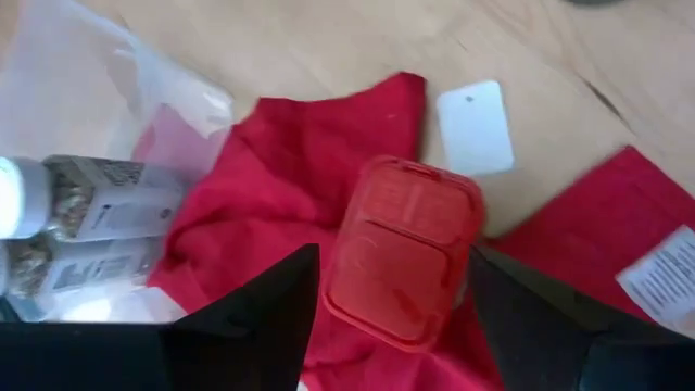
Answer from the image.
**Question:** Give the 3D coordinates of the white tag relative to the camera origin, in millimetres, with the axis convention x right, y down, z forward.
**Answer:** (71, -40, 197)

